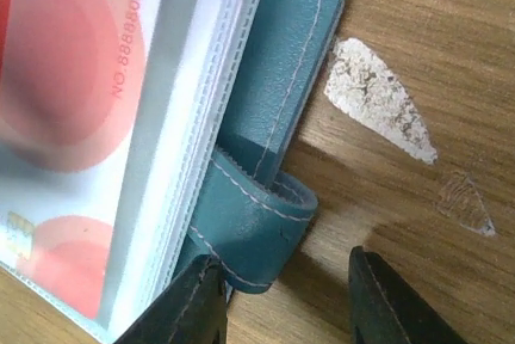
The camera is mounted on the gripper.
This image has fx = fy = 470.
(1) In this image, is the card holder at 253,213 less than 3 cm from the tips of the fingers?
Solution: yes
